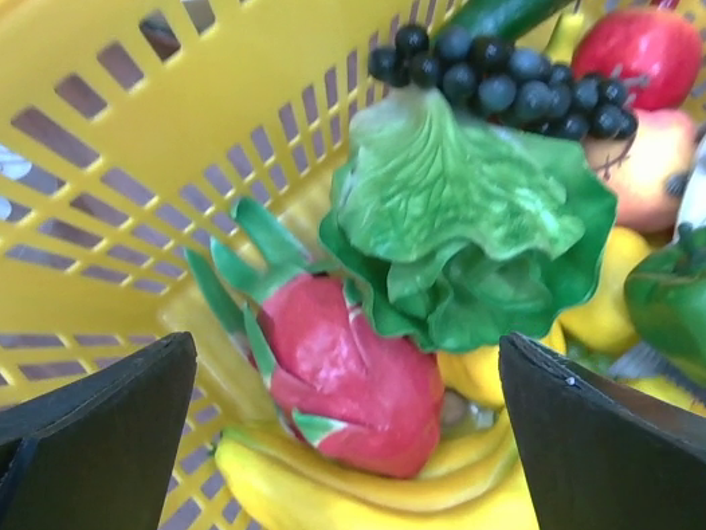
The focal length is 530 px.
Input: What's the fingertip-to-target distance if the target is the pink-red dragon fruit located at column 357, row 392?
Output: Something like 0.113 metres.
